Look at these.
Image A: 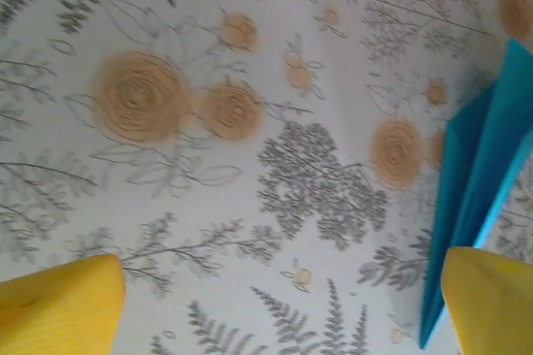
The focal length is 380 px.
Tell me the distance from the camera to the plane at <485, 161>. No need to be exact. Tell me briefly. Maybe 23 cm.
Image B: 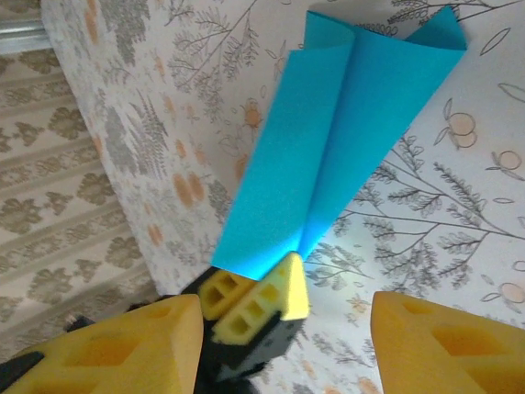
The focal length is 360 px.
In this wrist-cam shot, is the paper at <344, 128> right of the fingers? Yes
